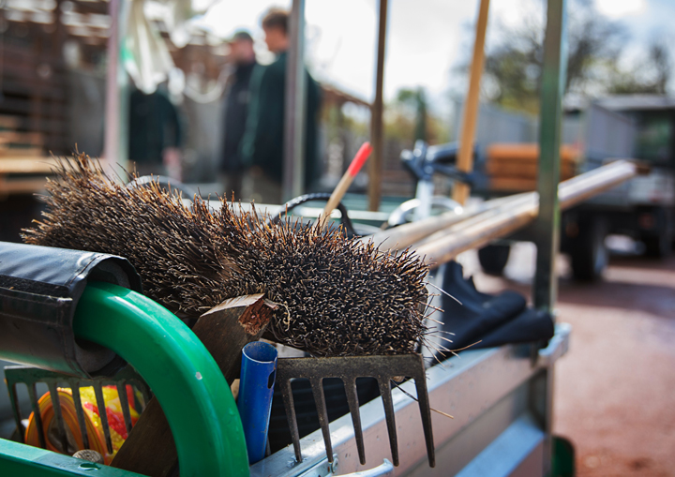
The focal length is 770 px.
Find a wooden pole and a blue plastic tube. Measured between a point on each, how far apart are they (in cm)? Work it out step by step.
Wooden pole: pixel (430, 226), depth ≈ 133.0 cm
Blue plastic tube: pixel (257, 395), depth ≈ 77.8 cm
Gap across the image ≈ 30.3 cm
Depth gap = 133.0 − 77.8 = 55.2 cm
Straight-line distance = √(gap across the image² + depth gap²) = √(30.3² + 55.2²) = 63.0 cm
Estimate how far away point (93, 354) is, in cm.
73.9
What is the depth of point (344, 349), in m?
0.793
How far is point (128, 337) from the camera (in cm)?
71.8
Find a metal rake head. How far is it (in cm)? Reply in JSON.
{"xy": [350, 384], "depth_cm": 78.4}
